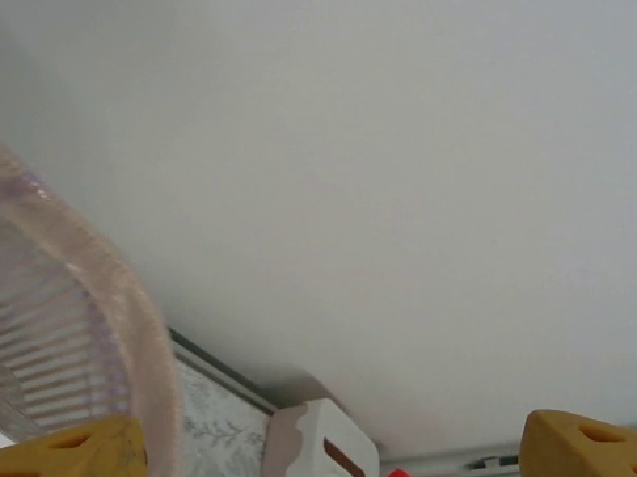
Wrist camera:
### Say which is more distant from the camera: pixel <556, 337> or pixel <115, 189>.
Pixel <556, 337>, by depth.

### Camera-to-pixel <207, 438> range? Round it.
Close to 63 centimeters.

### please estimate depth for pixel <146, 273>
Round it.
About 59 centimeters from the camera.

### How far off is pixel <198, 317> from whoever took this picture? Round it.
I'd estimate 66 centimeters.

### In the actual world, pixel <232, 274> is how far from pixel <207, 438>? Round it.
Just about 21 centimeters.

